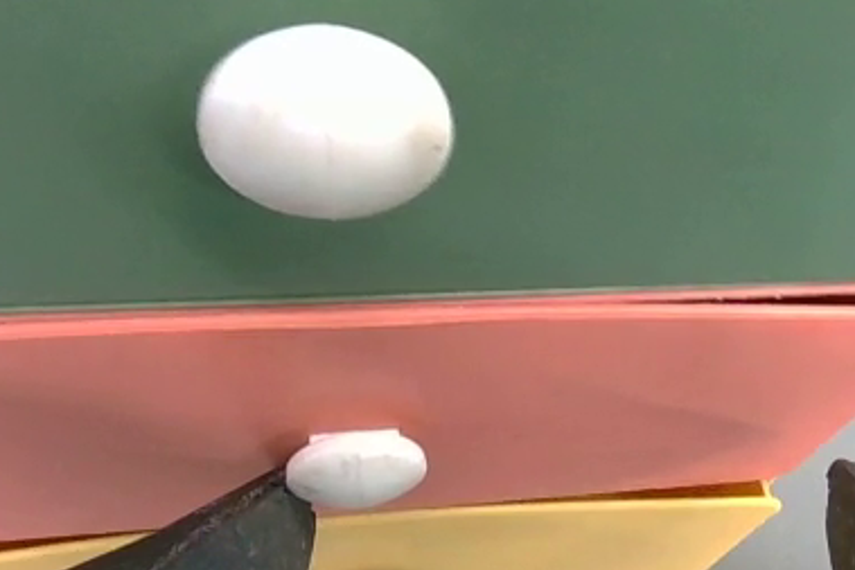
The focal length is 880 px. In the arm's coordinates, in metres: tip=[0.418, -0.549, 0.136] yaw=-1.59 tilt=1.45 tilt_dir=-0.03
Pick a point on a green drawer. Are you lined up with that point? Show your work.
Green drawer: at (745, 57)
Going straight down, the gripper lands at: (565, 486)
Gap right in the image ~ 0.005 m
Gap up in the image ~ 0.004 m
Image right, in the arm's axes = (cos(yaw), sin(yaw)) = (cos(-1.59), sin(-1.59)) = (-0.019, -1.000)
Image up, in the arm's axes = (-sin(yaw), cos(yaw)) = (1.000, -0.019)
Move = gap right * image right + gap up * image up = 0.005 * (-0.019, -1.000) + 0.004 * (1.000, -0.019) = (0.004, -0.005) m
New position = tip + move = (0.418, -0.549) + (0.004, -0.005) = (0.422, -0.554) m
Distance to move = sqrt(0.004**2 + (-0.005)**2) = 0.006 m
Lined up (within 0.02 m)? 0.006 < 0.02, so yes
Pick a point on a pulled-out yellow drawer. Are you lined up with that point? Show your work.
Pulled-out yellow drawer: at (510, 553)
Going straight down, the gripper lands at: (565, 486)
Gap right in the image ~ -0.005 m
Gap up in the image ~ 0.007 m, ignoring height (the point only appears below the landing spot because of the viewpoint)
Image right, in the arm's axes = (cos(yaw), sin(yaw)) = (cos(-1.59), sin(-1.59)) = (-0.019, -1.000)
Image up, in the arm's axes = (-sin(yaw), cos(yaw)) = (1.000, -0.019)
Move = gap right * image right + gap up * image up = -0.005 * (-0.019, -1.000) + 0.007 * (1.000, -0.019) = (0.007, 0.005) m
New position = tip + move = (0.418, -0.549) + (0.007, 0.005) = (0.425, -0.544) m
Distance to move = sqrt(0.007**2 + 0.005**2) = 0.009 m
Lined up (within 0.02 m)? 0.009 < 0.02, so yes
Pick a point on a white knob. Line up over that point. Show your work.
White knob: at (325, 122)
Going straight down, the gripper lands at: (565, 486)
Gap right in the image ~ -0.032 m
Gap up in the image ~ -0.010 m, ignoring height (the point only appears above the landing spot because of the viewpoint)
Image right, in the arm's axes = (cos(yaw), sin(yaw)) = (cos(-1.59), sin(-1.59)) = (-0.019, -1.000)
Image up, in the arm's axes = (-sin(yaw), cos(yaw)) = (1.000, -0.019)
Move = gap right * image right + gap up * image up = -0.032 * (-0.019, -1.000) + (-0.010) * (1.000, -0.019) = (-0.009, 0.032) m
New position = tip + move = (0.418, -0.549) + (-0.009, 0.032) = (0.409, -0.517) m
Distance to move = sqrt((-0.009)**2 + 0.032**2) = 0.033 m
Lined up already (within 0.02 m)? 0.033 >= 0.02, so no
